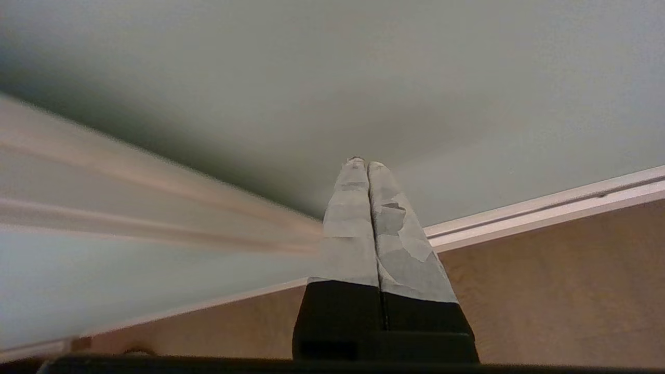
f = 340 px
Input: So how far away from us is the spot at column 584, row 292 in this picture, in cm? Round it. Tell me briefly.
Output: From the viewpoint of this photo, the spot at column 584, row 292 is 71 centimetres away.
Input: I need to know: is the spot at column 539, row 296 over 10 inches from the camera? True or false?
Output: true
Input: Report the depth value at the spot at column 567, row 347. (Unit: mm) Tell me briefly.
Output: The spot at column 567, row 347 appears at a camera distance of 687 millimetres.
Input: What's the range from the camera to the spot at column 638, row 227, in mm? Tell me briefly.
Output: Along the camera's viewing axis, the spot at column 638, row 227 is 713 millimetres out.
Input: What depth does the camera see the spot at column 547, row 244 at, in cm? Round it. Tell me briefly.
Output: In camera coordinates, the spot at column 547, row 244 has a depth of 75 centimetres.
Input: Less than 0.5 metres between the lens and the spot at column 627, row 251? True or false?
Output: false
